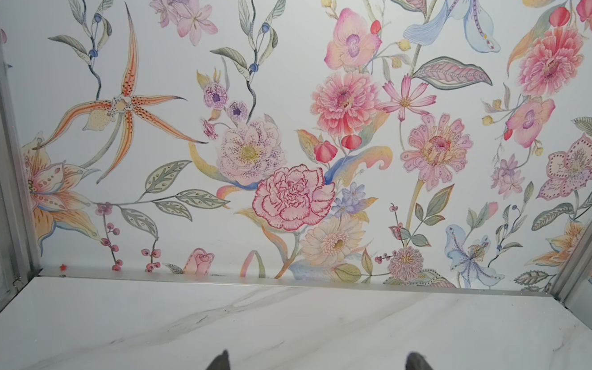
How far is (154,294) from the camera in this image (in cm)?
52.0

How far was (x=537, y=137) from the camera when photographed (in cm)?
60.5

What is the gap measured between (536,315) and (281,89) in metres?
0.720

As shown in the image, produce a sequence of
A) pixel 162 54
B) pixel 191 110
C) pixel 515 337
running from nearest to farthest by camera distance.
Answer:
pixel 162 54, pixel 191 110, pixel 515 337

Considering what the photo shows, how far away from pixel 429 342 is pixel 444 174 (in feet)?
1.028

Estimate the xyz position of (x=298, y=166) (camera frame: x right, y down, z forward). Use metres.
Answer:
(0.006, -0.032, 0.567)

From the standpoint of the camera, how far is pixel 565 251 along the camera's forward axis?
72.0 centimetres

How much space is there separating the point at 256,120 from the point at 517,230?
66.1 cm

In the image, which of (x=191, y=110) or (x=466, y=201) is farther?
(x=466, y=201)

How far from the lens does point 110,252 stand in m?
0.572

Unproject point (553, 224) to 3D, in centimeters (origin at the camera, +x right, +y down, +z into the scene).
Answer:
(63.7, 9.1, 68.9)

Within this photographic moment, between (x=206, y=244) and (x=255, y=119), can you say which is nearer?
(x=255, y=119)

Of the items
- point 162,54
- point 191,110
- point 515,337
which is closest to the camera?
point 162,54

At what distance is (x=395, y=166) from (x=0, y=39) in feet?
2.067

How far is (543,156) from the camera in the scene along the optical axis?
24.55 inches

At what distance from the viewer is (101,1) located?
0.442m

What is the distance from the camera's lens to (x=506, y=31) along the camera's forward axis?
524 mm

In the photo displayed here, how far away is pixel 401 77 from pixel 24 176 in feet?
2.089

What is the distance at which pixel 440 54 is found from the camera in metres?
0.528

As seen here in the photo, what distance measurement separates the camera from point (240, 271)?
2.038ft

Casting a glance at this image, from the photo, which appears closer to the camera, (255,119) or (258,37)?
(258,37)

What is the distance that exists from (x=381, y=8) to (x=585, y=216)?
2.285 ft

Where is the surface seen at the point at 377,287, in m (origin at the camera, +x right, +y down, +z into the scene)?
(0.183, 0.213, 0.648)
